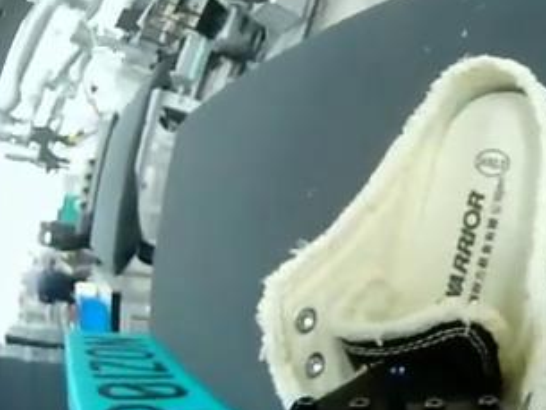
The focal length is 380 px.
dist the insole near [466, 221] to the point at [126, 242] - 121 centimetres
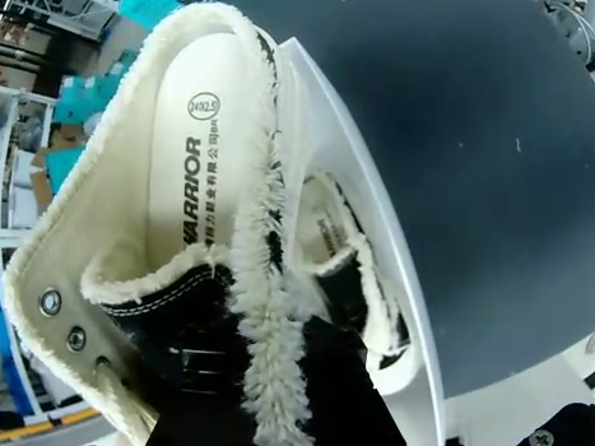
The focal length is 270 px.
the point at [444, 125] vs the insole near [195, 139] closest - the insole near [195, 139]
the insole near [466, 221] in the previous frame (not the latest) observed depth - 13 centimetres
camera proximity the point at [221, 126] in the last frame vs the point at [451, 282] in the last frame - the point at [221, 126] in the last frame
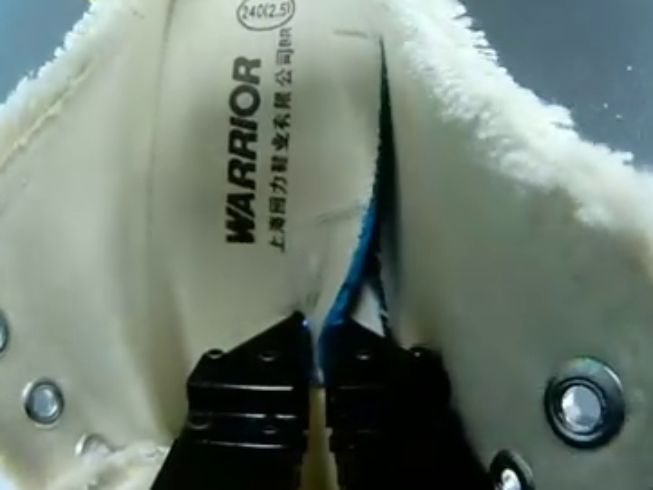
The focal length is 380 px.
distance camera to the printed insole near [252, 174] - 9 centimetres
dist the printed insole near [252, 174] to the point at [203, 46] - 4 centimetres
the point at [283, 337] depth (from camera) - 9 centimetres
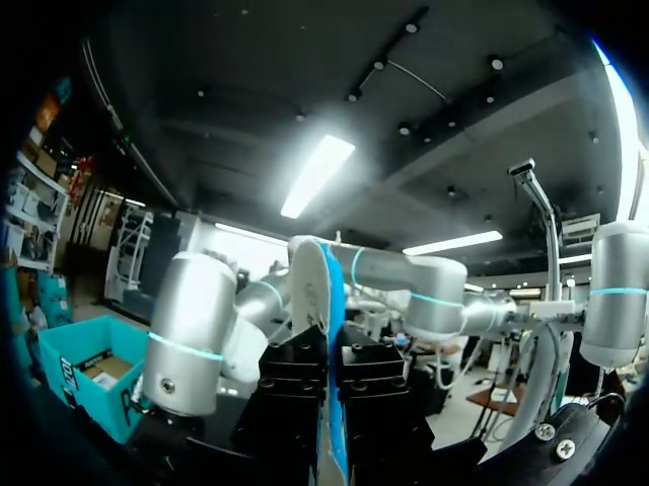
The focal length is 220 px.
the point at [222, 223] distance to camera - 425 centimetres
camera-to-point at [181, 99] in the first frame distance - 132 centimetres
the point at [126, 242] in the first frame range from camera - 119 centimetres
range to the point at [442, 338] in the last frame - 40 centimetres
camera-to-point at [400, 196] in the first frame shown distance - 14 centimetres
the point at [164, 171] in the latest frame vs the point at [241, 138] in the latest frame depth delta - 67 centimetres
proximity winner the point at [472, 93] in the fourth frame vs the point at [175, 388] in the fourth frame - the point at [175, 388] in the fourth frame
